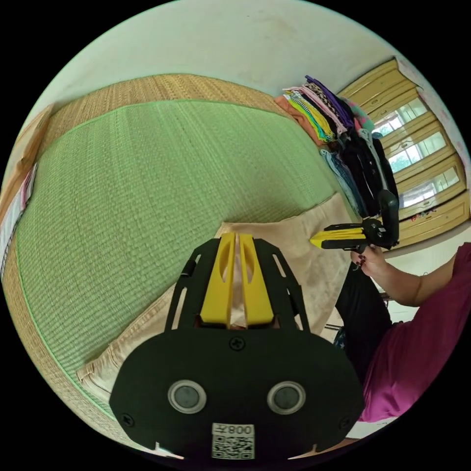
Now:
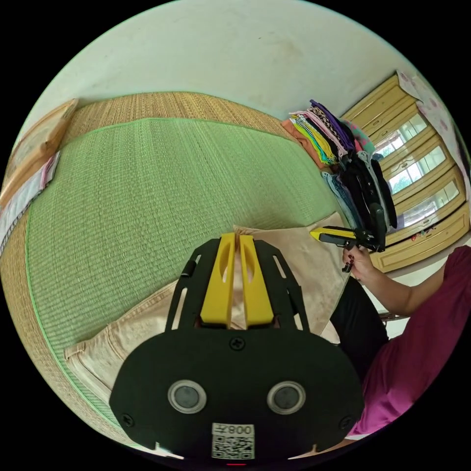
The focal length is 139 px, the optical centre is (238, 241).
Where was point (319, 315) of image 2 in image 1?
[324, 305]
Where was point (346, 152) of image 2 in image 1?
[345, 130]
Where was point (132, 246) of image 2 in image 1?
[116, 256]
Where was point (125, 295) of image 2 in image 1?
[118, 311]
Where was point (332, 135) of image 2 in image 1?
[330, 111]
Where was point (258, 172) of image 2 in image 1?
[252, 152]
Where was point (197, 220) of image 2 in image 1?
[185, 215]
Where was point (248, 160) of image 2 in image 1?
[240, 140]
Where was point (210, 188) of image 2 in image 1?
[197, 176]
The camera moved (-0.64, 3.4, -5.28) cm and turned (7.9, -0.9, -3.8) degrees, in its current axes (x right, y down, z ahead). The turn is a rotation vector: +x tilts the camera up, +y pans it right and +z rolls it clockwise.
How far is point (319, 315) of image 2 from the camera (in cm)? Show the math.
Match in image 1: (324, 305)
Lens distortion: too large to triangulate
Estimated depth: about 45.5 cm
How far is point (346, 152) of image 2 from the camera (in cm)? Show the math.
Match in image 1: (345, 130)
Lens distortion: too large to triangulate
Estimated depth: about 88.8 cm
